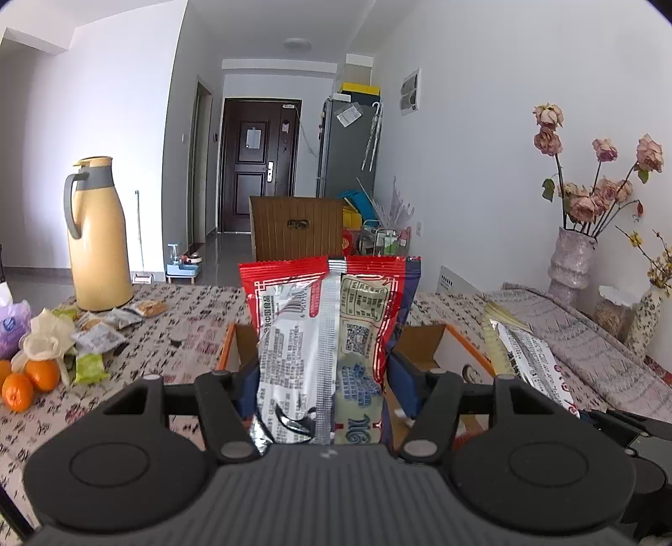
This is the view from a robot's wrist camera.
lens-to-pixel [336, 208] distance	129cm
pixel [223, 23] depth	239cm
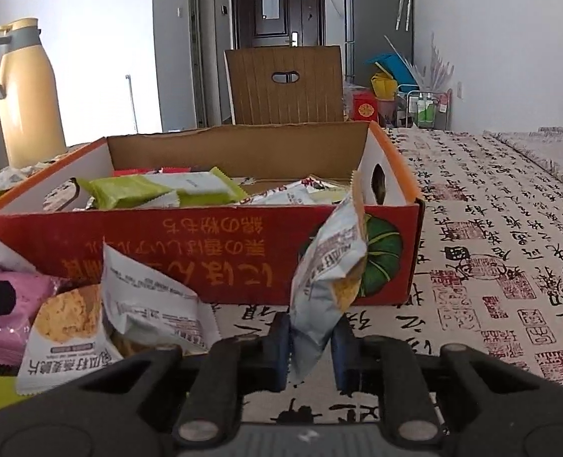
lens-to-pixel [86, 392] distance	6cm
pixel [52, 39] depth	244cm
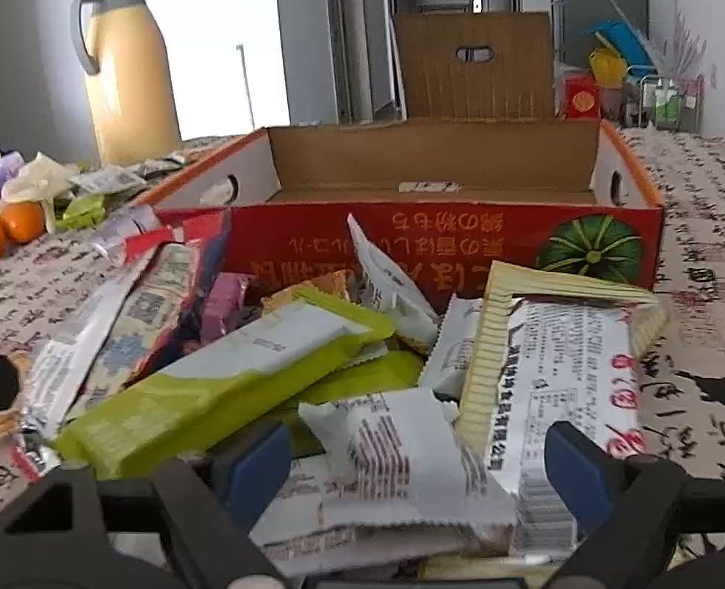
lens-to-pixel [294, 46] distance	284cm
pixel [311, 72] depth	313cm
